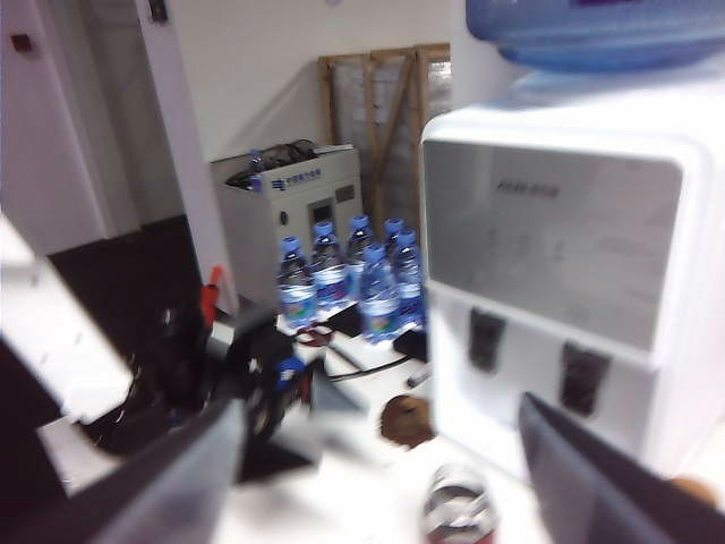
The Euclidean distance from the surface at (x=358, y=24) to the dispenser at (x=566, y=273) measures 268 cm.
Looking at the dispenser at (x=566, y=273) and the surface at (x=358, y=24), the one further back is the surface at (x=358, y=24).
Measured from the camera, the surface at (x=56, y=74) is 336 cm away.
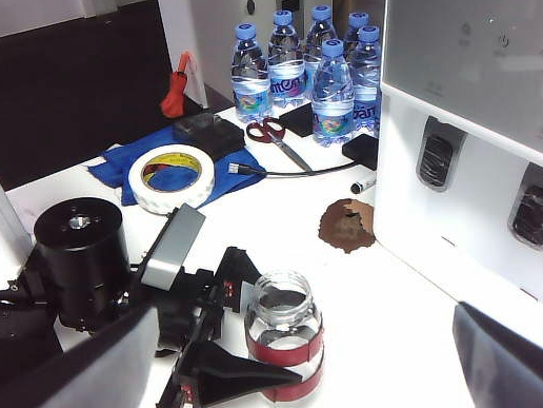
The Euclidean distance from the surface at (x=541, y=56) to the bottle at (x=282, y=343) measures 28 cm.
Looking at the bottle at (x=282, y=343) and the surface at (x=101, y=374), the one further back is the bottle at (x=282, y=343).
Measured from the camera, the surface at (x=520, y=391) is 8 cm away.
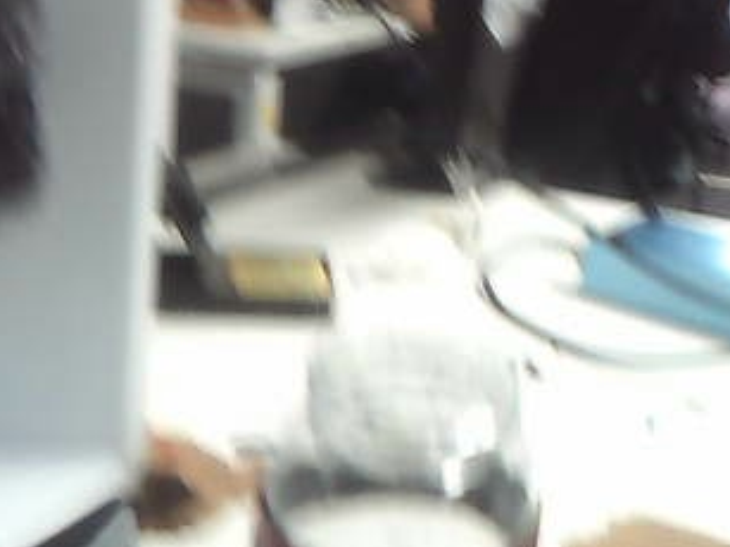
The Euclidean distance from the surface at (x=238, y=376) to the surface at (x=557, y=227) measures 31 cm.
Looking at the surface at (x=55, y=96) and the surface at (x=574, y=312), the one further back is the surface at (x=574, y=312).
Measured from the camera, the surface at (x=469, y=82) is 82 cm away.
